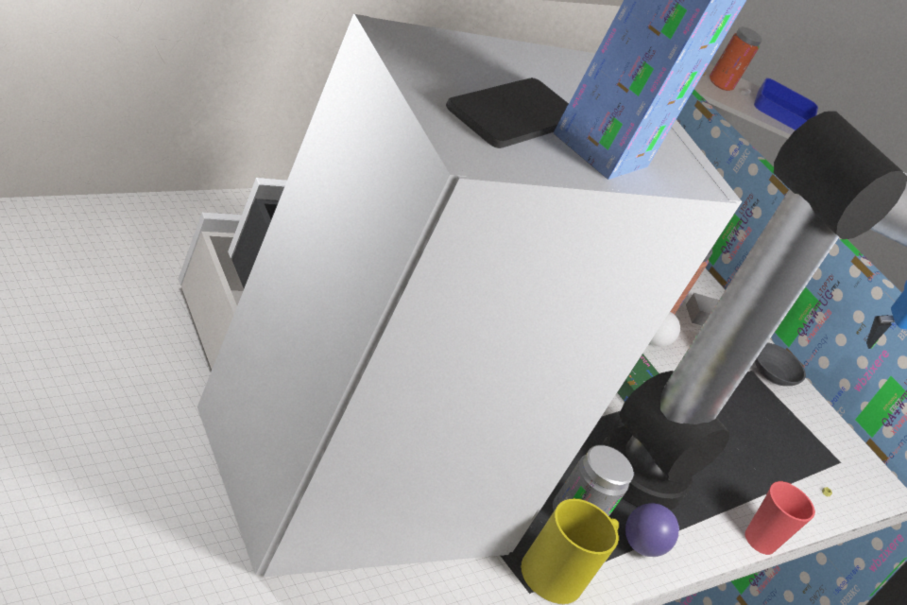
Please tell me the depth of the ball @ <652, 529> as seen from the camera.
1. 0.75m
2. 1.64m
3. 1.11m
2
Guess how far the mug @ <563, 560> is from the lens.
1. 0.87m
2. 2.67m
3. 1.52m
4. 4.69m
3
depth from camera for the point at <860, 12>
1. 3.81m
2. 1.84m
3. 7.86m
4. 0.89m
1
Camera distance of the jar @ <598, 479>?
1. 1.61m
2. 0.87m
1
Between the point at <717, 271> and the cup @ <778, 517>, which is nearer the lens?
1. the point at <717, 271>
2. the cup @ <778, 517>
2
